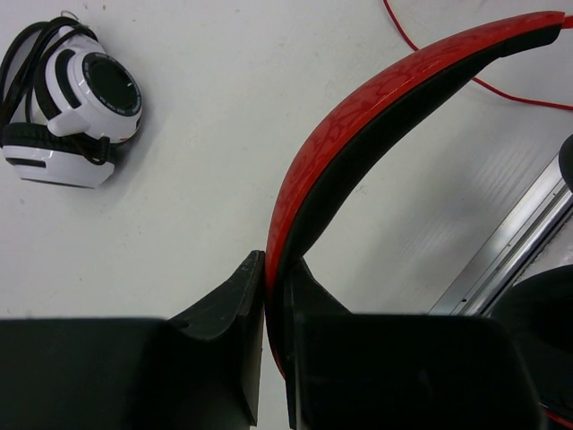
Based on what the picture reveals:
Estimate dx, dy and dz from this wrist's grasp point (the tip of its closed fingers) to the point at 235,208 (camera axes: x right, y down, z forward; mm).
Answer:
(-50, -28, 215)

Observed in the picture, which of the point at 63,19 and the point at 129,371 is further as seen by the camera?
the point at 63,19

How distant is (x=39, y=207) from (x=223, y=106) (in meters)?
0.270

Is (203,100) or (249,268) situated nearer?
(249,268)

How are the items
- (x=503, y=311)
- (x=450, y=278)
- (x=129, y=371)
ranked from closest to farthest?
(x=129, y=371) → (x=503, y=311) → (x=450, y=278)

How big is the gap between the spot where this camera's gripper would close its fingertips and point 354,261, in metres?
0.197

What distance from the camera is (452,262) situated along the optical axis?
311mm

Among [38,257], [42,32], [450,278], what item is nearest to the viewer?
[450,278]

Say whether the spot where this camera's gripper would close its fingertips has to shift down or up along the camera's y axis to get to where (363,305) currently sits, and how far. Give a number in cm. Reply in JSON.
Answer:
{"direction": "down", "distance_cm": 6.5}

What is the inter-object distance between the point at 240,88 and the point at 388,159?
16.8cm

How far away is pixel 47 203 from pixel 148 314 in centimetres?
19.3

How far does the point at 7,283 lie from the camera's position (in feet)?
1.454

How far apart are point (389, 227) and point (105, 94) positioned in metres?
0.293

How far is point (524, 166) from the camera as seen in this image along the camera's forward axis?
0.972 ft

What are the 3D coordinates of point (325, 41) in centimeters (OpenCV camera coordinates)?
(3.6, -17.4, 34.0)

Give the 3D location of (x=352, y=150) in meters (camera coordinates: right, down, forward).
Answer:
(0.017, -0.019, 0.095)

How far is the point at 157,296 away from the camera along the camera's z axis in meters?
0.388

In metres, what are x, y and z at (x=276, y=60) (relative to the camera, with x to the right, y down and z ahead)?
(-0.013, -0.161, 0.353)

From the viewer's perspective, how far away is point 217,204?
369 mm

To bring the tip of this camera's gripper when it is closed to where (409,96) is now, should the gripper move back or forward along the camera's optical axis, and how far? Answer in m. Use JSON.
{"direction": "back", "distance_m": 0.060}

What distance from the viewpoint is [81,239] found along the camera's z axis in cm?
41.4

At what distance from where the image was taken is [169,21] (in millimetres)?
384

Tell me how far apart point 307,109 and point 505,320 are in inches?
9.86

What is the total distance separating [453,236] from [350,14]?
231mm

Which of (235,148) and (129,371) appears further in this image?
(235,148)

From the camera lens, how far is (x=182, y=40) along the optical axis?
38.0 cm

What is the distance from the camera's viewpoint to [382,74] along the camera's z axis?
10.2 cm
